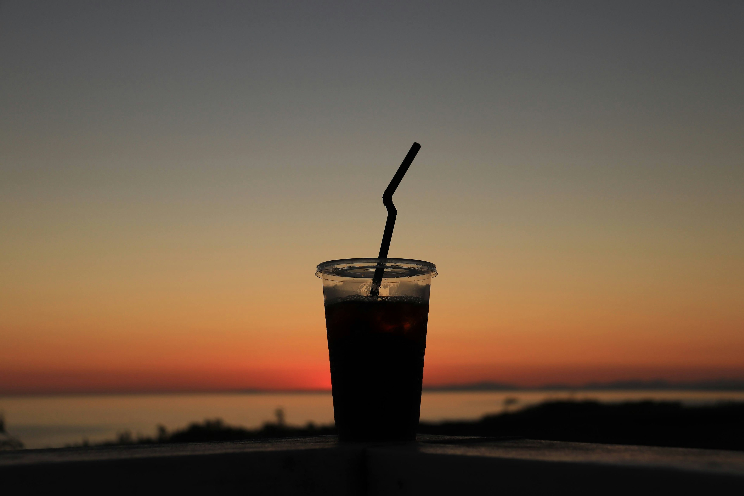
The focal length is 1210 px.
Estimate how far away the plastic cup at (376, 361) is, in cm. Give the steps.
Edge pixels: (376, 257), (376, 441)
Actual size ~ 14.4 cm
Size in the image = 441 - 257 = 184 px
Depth = focal length * actual size / size in the image = 1210 * 14.4 / 184 = 94.7 cm
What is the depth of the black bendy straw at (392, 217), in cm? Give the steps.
Edge pixels: (414, 142), (370, 293)
Actual size ~ 12.7 cm
Size in the image = sqrt((414 - 370)**2 + (293 - 142)**2) = 157 px
Depth = focal length * actual size / size in the image = 1210 * 12.7 / 157 = 97.9 cm
